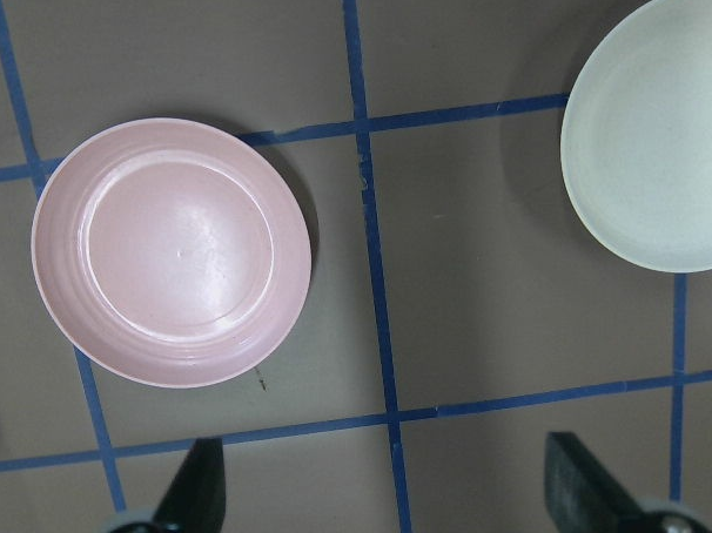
- Robot, is the pink plate at [169, 242] under 180 millimeters from your finger tips?
A. No
B. Yes
- A
